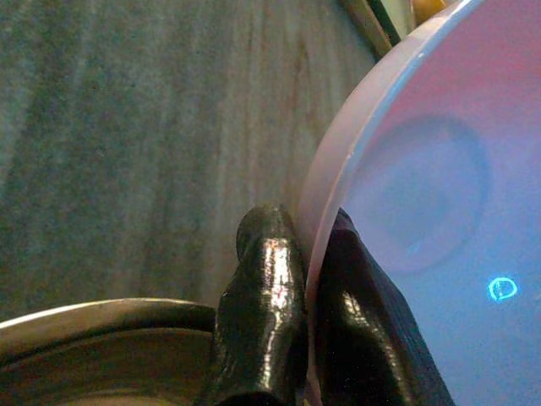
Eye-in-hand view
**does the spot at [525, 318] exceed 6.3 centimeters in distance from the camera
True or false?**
true

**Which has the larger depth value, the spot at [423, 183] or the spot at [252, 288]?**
spot at [423, 183]

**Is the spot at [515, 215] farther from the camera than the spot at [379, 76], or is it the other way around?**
spot at [515, 215]

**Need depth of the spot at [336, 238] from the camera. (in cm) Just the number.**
7.0

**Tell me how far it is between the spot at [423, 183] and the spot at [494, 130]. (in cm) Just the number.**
3.3

